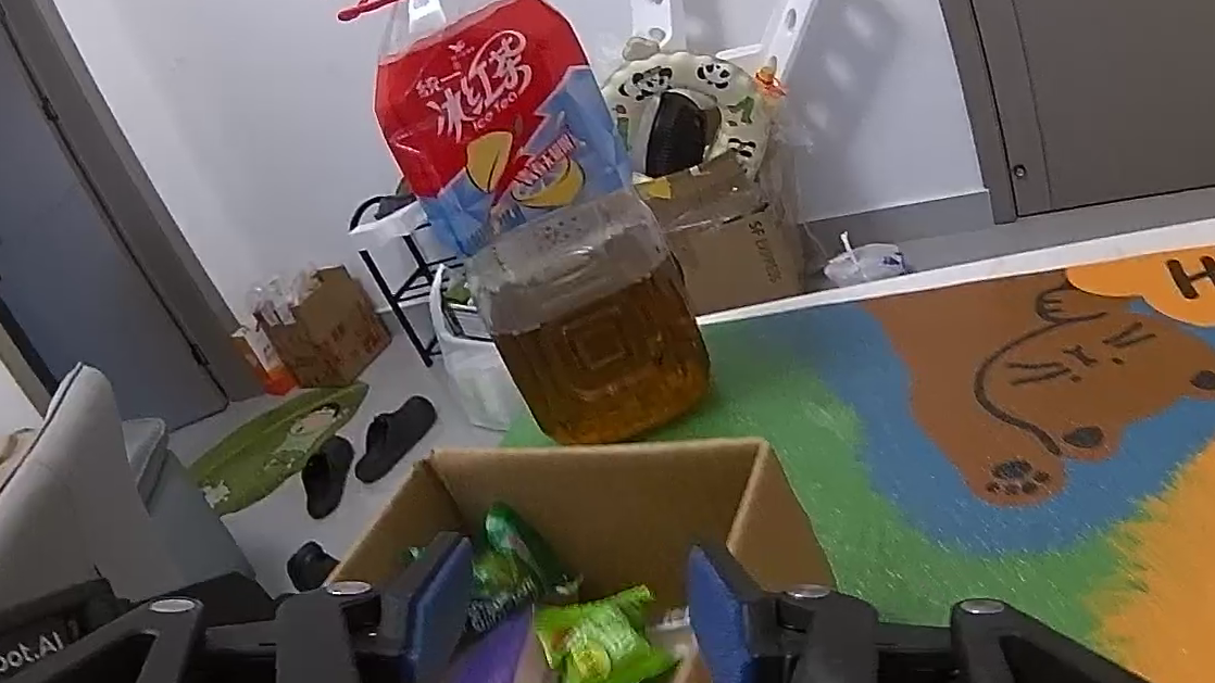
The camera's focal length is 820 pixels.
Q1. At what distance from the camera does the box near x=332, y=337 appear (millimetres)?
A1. approximately 2461 millimetres

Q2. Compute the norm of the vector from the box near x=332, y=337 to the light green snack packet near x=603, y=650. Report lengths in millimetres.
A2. approximately 2351 millimetres

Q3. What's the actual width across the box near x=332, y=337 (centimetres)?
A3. approximately 35.5 centimetres

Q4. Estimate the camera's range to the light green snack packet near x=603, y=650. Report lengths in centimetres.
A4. approximately 24.6 centimetres

